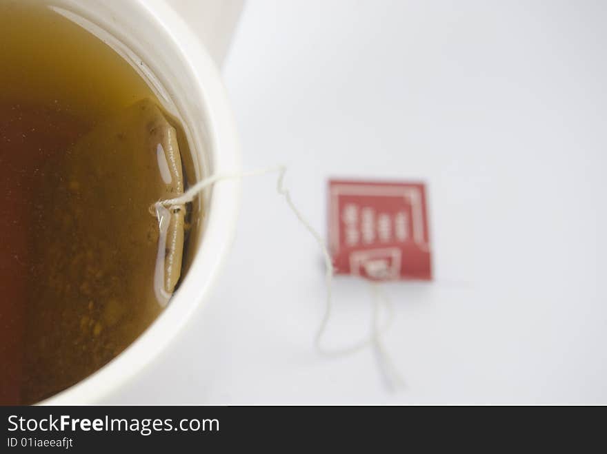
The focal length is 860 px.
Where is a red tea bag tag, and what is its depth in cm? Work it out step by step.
Location: (379, 229)
Edges: (330, 187), (430, 273)
Span in the image = sqrt((430 - 330)**2 + (273 - 187)**2) = 132 px
Real span ~ 3.7 cm
Distance from the camera = focal length * real span / span in the image = 860 * 3.7 / 132 = 24.1 cm
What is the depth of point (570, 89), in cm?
25.4
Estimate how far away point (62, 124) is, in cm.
18.5
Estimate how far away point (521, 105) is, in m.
0.251
